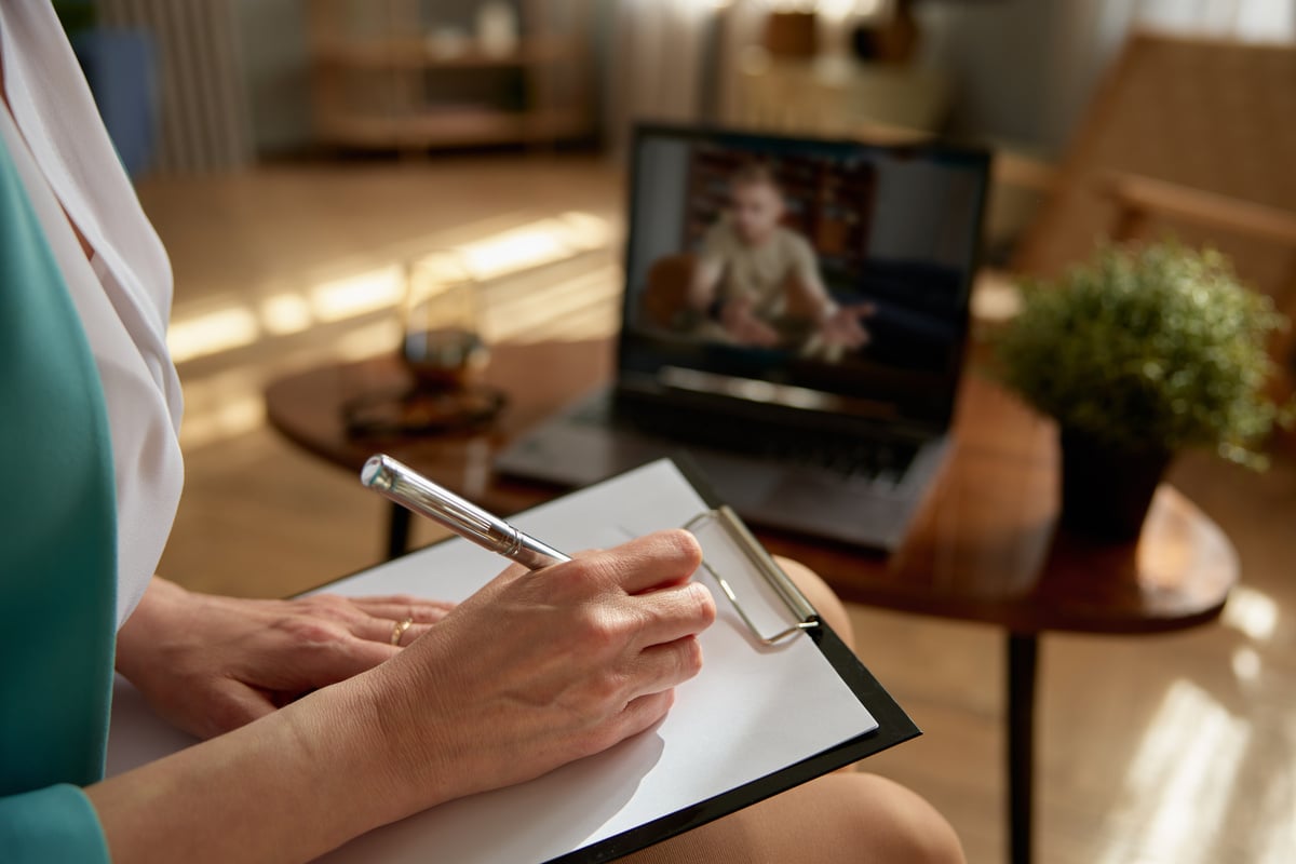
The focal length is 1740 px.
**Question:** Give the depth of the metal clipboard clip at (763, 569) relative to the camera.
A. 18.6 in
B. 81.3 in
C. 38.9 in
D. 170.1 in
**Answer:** C

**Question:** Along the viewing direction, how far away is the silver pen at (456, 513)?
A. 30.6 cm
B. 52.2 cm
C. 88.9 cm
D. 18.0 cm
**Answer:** C

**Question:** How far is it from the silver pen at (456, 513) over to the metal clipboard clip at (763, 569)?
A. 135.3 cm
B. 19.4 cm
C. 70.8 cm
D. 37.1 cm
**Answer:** B

